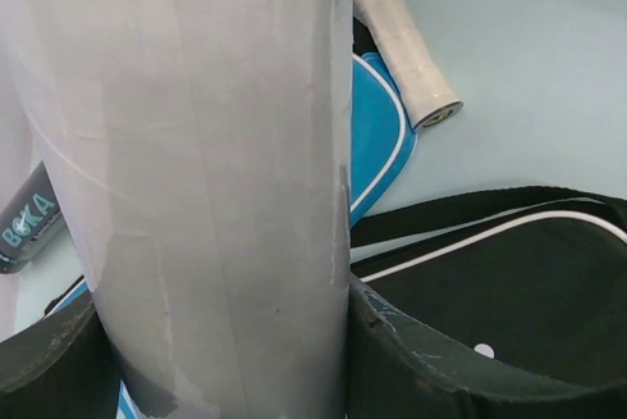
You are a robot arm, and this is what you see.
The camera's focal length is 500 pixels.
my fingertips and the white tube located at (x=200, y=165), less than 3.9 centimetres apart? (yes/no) No
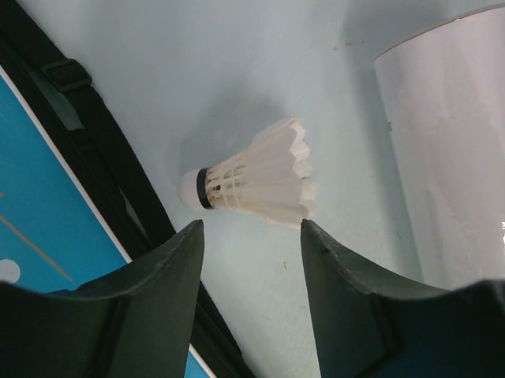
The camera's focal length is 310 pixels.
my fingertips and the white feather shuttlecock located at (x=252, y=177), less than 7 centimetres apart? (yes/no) Yes
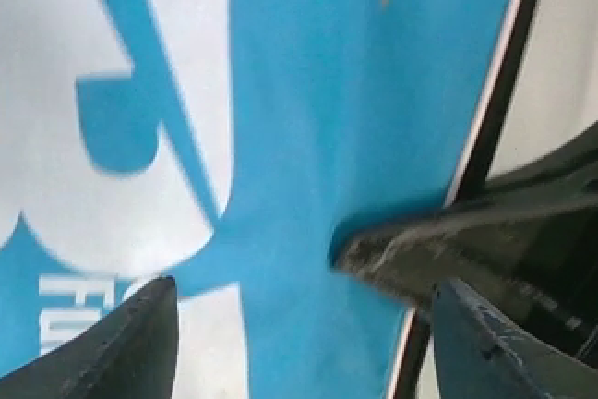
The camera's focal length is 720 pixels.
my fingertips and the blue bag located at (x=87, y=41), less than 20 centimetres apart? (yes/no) Yes
